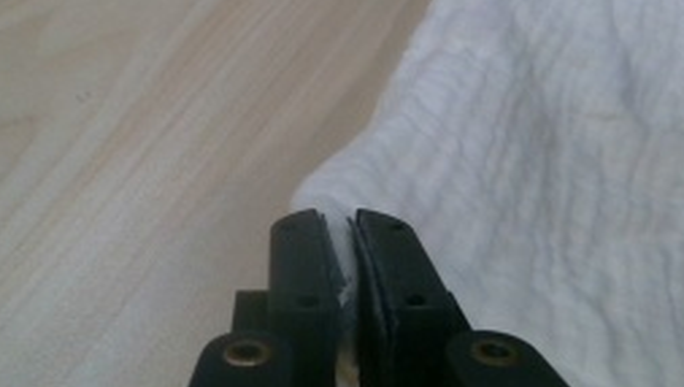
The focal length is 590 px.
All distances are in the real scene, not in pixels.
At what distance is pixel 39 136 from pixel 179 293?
0.180 feet

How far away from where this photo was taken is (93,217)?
5.35 inches

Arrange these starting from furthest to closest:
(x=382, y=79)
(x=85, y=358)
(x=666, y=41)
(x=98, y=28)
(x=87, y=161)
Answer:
(x=666, y=41) > (x=382, y=79) > (x=98, y=28) > (x=87, y=161) > (x=85, y=358)

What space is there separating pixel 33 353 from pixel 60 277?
1.8 centimetres

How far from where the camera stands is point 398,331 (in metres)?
0.08

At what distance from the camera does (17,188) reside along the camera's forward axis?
13.3 centimetres

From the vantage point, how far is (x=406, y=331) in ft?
0.25

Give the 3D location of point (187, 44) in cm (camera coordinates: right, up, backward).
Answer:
(-4.7, 4.5, -17.6)

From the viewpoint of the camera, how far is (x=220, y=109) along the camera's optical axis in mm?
167

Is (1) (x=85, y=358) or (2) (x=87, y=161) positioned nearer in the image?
(1) (x=85, y=358)

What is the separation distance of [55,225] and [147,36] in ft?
0.23

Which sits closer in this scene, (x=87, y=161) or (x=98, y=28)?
(x=87, y=161)

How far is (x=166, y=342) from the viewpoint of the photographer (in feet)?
0.41

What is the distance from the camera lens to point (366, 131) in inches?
6.53

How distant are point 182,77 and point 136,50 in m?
0.02

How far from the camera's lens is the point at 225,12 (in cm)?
18.9

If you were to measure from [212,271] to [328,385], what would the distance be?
2.76 inches

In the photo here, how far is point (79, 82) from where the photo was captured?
155 mm

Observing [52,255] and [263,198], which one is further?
[263,198]

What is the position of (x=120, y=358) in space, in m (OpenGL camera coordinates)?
(-0.048, -0.036, -0.121)

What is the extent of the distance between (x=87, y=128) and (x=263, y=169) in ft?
0.16

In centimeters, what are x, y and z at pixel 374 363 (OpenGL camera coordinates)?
(0.4, -2.4, -8.2)

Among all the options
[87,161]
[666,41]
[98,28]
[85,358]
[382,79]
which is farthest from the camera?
[666,41]
